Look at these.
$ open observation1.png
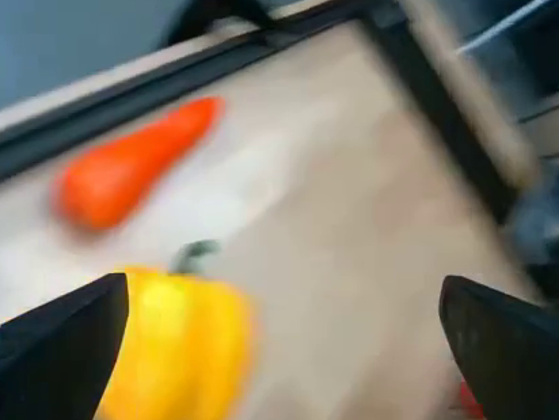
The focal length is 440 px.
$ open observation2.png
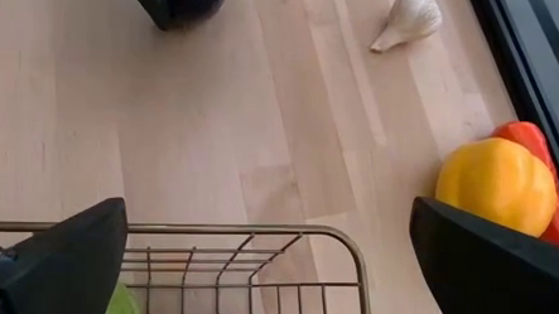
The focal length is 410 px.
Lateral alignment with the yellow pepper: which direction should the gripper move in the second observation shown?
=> right
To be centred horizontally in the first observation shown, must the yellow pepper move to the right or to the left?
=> right
